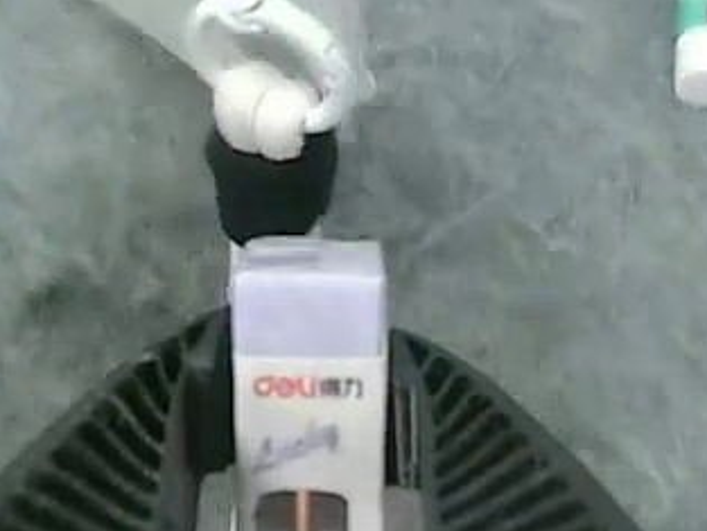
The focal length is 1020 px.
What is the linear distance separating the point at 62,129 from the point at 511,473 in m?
0.253

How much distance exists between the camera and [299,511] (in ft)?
0.414

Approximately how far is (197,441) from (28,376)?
0.599 ft

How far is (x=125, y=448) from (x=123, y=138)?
232mm

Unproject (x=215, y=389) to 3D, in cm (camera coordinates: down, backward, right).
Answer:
(1.5, -12.3, -1.6)

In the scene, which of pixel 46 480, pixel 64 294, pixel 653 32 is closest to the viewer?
pixel 46 480

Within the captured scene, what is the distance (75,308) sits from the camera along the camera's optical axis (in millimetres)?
298

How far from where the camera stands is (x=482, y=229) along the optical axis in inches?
12.91

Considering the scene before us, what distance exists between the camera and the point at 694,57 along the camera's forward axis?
35.9 centimetres

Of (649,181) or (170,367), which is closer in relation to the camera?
(170,367)

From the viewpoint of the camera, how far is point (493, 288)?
31.9cm

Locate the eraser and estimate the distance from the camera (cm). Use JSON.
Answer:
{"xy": [308, 425], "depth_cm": 12.3}

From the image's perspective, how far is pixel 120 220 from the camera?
31.2 cm

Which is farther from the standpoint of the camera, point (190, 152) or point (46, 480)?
point (190, 152)

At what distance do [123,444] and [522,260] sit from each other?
0.232 meters

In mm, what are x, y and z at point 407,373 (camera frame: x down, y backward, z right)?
(13, -125, 7)

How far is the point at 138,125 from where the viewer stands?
328 mm

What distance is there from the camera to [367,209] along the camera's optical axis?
0.326m
